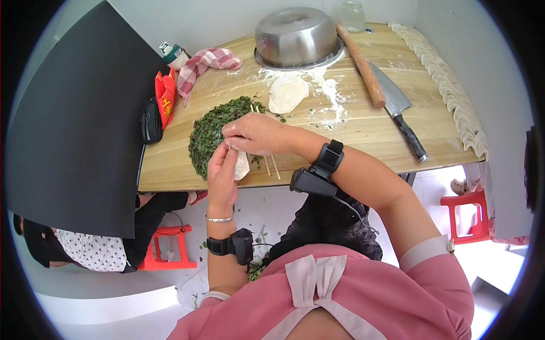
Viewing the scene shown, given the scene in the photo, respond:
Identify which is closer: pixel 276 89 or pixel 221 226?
pixel 221 226

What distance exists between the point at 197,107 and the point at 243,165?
31.6 centimetres

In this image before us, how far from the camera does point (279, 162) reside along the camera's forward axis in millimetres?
364

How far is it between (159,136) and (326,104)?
52.3 centimetres

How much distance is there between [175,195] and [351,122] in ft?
3.114

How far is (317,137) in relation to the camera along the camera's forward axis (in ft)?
0.850

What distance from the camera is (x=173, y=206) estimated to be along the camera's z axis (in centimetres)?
88.0

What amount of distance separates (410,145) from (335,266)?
0.279 metres

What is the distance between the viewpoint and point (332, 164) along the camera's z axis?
0.255 metres

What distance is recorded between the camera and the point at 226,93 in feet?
1.549

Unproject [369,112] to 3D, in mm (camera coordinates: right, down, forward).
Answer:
(217, -128, 333)

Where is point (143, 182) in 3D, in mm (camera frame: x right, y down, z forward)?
(-442, 42, 482)

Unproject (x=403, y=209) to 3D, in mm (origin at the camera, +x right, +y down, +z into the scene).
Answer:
(210, 63, 216)

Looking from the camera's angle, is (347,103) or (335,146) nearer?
(335,146)

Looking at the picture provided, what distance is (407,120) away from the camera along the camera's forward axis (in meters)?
0.286

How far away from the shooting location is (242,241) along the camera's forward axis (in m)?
0.294

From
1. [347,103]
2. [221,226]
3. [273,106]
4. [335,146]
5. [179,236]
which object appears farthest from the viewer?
[179,236]

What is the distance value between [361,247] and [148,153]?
74.2cm

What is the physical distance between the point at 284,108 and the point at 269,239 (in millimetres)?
854

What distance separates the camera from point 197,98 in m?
0.507

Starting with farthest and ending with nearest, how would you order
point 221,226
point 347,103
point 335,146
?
point 347,103
point 221,226
point 335,146

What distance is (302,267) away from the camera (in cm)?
26.4
